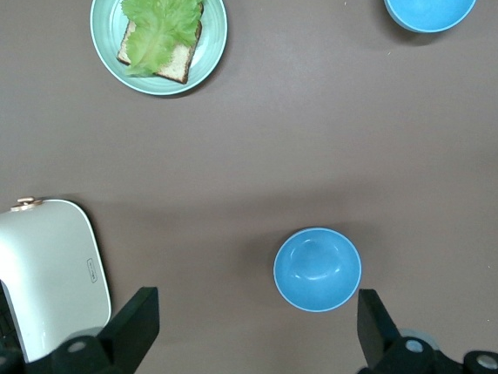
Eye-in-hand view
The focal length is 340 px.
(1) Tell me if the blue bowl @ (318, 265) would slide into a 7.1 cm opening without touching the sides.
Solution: No.
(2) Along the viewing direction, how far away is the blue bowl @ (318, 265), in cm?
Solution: 56.0 cm.
